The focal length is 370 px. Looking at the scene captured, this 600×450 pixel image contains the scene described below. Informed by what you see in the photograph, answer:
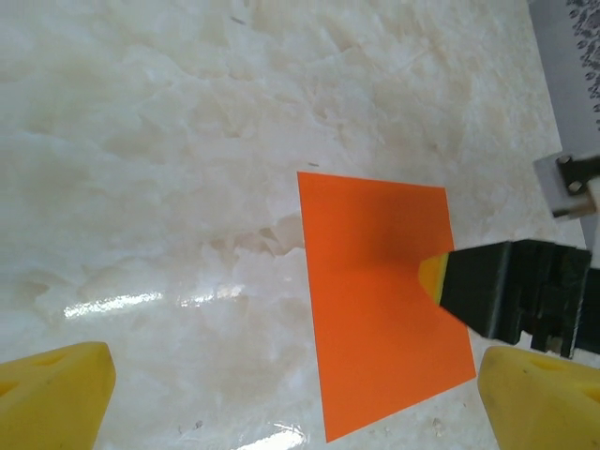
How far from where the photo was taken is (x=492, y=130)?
47.5 cm

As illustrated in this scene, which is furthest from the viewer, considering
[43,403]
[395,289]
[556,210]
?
[395,289]

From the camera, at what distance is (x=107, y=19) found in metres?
0.21

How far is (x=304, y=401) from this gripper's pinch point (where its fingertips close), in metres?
0.17

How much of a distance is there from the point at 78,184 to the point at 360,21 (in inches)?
11.73

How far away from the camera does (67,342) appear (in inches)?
6.85

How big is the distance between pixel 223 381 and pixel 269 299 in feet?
0.18

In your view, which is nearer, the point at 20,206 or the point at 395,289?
the point at 20,206

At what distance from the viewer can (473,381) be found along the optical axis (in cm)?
35.4

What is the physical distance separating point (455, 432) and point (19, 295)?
1.133ft

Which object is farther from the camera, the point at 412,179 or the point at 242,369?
the point at 412,179

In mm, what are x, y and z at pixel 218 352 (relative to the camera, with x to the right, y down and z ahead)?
(-44, 72, 215)

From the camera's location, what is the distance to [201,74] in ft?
0.79

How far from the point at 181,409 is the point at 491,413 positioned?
163 mm

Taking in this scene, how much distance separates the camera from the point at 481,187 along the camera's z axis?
0.43 metres

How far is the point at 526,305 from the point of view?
20.5cm

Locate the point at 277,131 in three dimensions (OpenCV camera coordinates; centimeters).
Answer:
(-1.2, -7.0, 26.9)

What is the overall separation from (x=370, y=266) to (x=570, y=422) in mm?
236

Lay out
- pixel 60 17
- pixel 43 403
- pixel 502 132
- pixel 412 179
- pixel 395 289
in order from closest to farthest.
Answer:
pixel 43 403
pixel 60 17
pixel 395 289
pixel 412 179
pixel 502 132

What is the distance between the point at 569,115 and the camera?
629mm

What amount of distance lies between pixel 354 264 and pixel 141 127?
0.589 ft

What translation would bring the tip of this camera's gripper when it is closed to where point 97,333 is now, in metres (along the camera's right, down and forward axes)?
(-0.098, 0.018, 0.088)

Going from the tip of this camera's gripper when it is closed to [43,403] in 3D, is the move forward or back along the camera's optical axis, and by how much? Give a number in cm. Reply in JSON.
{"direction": "back", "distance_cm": 2.4}

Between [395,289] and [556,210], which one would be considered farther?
[395,289]

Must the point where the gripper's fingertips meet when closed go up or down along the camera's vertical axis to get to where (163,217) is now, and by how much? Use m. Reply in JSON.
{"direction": "up", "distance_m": 0.040}

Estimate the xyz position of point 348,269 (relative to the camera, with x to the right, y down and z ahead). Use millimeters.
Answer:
(42, 32, 286)

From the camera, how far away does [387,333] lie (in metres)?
0.30
